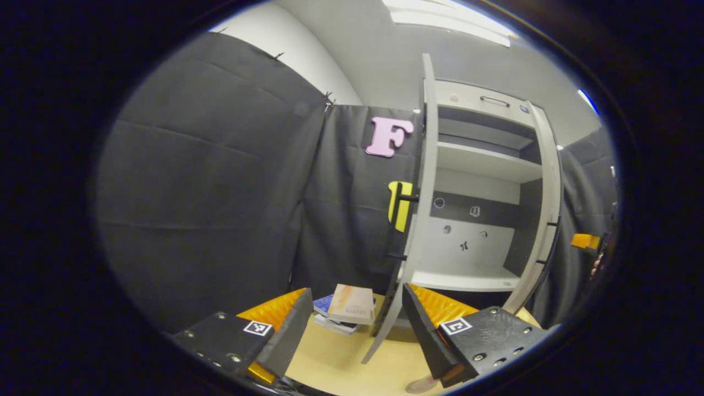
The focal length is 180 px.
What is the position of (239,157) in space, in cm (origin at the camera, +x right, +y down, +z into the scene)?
(-51.2, -22.7, 65.7)

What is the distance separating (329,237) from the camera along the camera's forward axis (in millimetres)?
1026

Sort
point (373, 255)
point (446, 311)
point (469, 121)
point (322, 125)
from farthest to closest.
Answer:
point (322, 125), point (373, 255), point (469, 121), point (446, 311)

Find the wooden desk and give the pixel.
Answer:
(335, 361)

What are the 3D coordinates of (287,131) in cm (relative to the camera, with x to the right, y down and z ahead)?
(-38.3, -46.7, 91.0)

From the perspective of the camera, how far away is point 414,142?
1074 mm

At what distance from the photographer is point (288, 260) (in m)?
0.959

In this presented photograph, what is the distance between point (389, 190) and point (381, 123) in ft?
1.837

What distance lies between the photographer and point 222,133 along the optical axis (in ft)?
1.801

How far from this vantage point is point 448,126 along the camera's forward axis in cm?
58.0

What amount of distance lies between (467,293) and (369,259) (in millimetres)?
607

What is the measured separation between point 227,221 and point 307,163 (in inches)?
25.58

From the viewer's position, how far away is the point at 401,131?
1.094m

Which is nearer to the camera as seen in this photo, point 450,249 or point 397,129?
point 450,249

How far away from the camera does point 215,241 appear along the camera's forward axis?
22.03 inches

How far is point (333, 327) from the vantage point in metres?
0.532

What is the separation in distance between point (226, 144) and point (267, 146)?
9.74 inches

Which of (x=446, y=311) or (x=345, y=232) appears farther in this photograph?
(x=345, y=232)
